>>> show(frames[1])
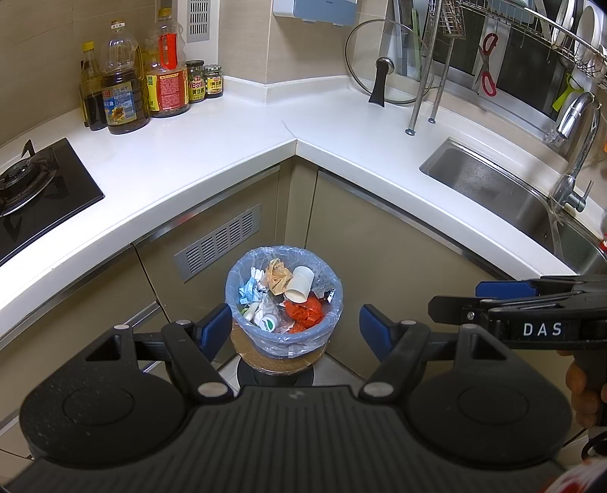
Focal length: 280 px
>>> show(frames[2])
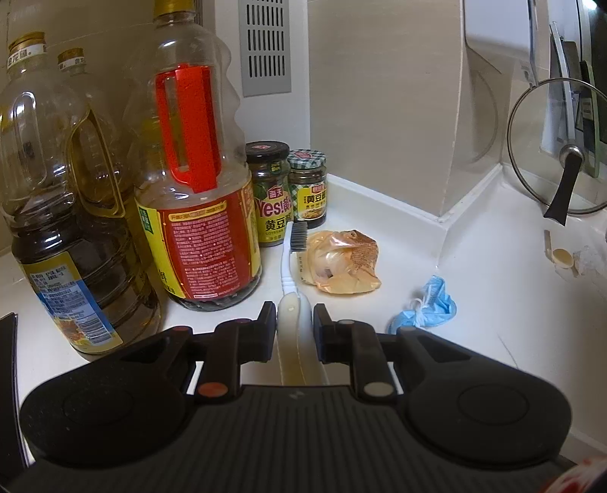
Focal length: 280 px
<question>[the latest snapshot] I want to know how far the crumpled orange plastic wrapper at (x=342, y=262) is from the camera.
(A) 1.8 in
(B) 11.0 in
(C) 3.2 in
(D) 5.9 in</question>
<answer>B</answer>
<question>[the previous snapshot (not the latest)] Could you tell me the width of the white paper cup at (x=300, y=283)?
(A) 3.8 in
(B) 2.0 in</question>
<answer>B</answer>
